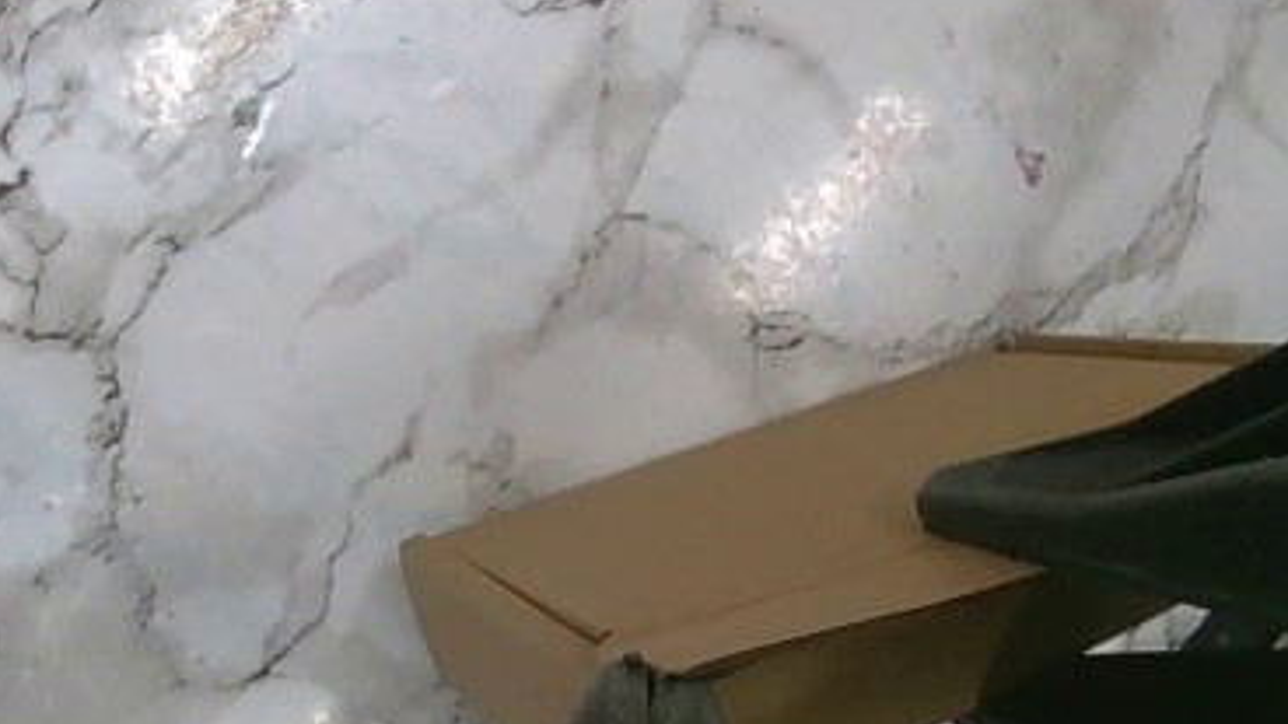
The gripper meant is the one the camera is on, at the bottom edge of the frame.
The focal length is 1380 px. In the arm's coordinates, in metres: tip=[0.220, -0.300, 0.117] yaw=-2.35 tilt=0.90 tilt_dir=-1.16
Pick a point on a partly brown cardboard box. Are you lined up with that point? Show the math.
Partly brown cardboard box: pixel (764, 564)
Where the gripper would land if lowered vertically: (556, 655)
Gap right in the image ≈ 0.026 m
Gap up in the image ≈ 0.011 m
Image right, in the arm's axes = (cos(yaw), sin(yaw)) = (cos(-2.35), sin(-2.35)) = (-0.703, -0.711)
Image up, in the arm's axes = (-sin(yaw), cos(yaw)) = (0.711, -0.703)
Move = gap right * image right + gap up * image up = 0.026 * (-0.703, -0.711) + 0.011 * (0.711, -0.703) = (-0.010, -0.026) m
New position = tip + move = (0.220, -0.300) + (-0.010, -0.026) = (0.210, -0.326) m
Length of the move = sqrt((-0.010)^2 + (-0.026)^2) = 0.028 m
Lined up (within 0.02 m)? 0.028 >= 0.02, so no
